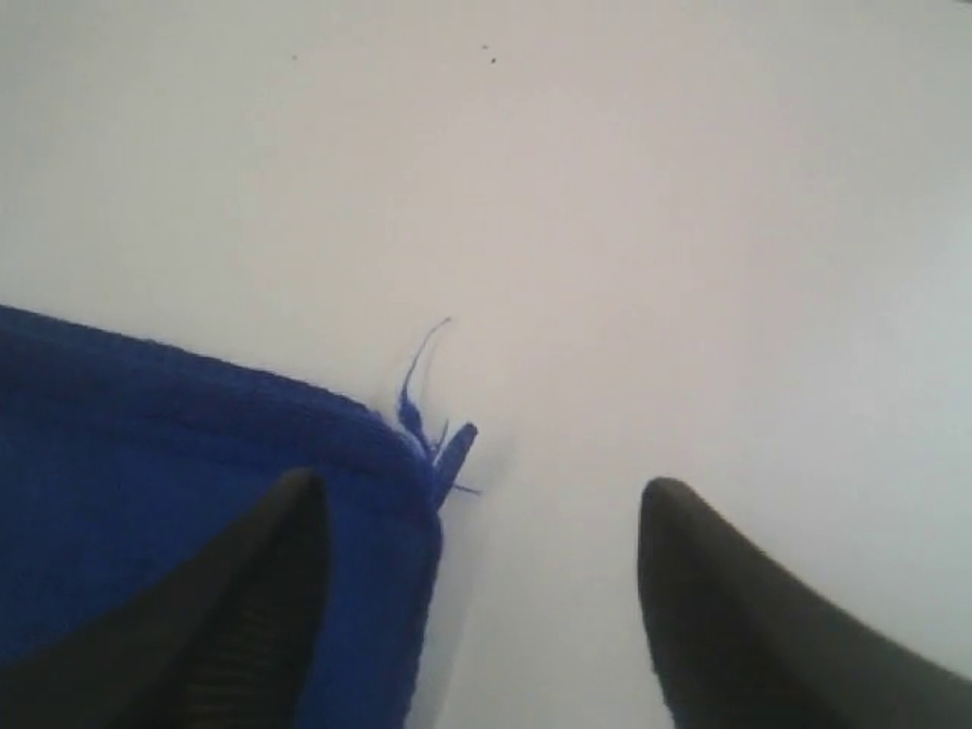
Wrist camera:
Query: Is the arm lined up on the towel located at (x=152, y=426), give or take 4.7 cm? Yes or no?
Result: No
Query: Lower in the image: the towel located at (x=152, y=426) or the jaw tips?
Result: The jaw tips
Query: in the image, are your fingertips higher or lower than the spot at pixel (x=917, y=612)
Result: Higher
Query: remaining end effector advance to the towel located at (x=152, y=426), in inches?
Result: 2.1 in
